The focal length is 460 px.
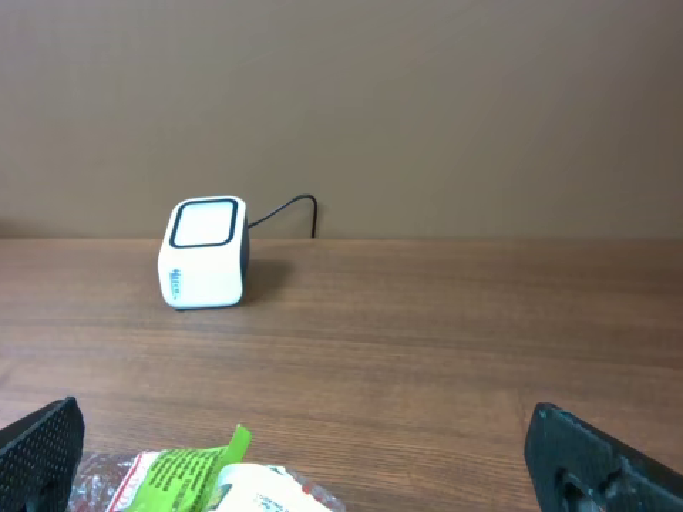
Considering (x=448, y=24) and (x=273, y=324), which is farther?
(x=448, y=24)

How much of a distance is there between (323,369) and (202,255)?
0.180m

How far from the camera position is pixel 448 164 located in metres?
0.579

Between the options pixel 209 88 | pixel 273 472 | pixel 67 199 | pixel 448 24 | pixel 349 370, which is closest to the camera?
pixel 273 472

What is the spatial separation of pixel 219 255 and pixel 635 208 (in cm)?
49.1

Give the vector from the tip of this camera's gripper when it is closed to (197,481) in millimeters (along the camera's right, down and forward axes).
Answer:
(-74, 93, 160)

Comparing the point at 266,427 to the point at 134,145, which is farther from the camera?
the point at 134,145

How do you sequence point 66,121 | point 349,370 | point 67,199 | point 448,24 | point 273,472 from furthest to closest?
point 67,199 > point 66,121 > point 448,24 > point 349,370 > point 273,472

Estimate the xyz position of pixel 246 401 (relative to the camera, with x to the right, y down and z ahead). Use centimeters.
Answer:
(-7.6, 11.6, 36.2)

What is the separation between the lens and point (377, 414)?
13.63 inches

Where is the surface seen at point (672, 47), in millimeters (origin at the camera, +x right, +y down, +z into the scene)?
(335, -212, 494)

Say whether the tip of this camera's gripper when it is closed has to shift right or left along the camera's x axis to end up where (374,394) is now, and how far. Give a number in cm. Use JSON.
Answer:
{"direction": "right", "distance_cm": 3.3}

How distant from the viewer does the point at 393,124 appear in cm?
56.4

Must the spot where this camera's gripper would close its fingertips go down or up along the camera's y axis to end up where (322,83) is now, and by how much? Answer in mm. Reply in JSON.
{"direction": "up", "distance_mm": 242}

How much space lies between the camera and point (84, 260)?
0.618 metres

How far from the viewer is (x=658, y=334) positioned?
0.420 metres

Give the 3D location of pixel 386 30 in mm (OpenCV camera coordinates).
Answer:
(49, -251, 516)

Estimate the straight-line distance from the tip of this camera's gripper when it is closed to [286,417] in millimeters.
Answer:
269

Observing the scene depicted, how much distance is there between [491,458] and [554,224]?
37.6 cm

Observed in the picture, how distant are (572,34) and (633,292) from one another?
0.272 meters

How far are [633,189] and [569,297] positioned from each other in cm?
18.7

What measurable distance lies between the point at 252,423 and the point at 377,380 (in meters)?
0.106

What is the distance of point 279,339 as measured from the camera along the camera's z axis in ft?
1.428

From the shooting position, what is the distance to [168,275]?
1.554ft

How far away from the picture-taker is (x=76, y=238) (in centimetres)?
69.1

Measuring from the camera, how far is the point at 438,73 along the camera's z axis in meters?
0.530

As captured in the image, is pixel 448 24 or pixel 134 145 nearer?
pixel 448 24
